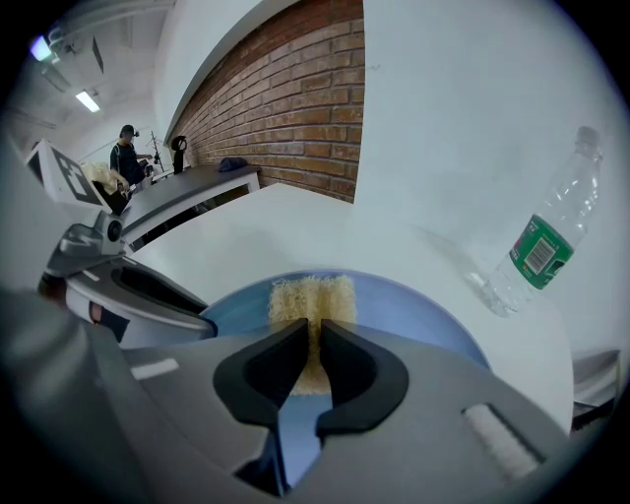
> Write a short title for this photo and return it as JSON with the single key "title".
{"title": "Gripper Over a Blue Plate on a White Table"}
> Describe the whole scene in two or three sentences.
A gripper with black fingertips reaches over a blue plate on a white table, where a pale yellow, rough-textured block lies. A clear plastic bottle with a green label stands to the right. Behind the table are white walls and a section of brick wall, and a person in dark clothes and a cap is in the background on the left.
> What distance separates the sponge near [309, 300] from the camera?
5.0 inches.
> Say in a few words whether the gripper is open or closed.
Nearly closed, with a narrow gap
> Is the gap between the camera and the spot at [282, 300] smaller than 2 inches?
No.
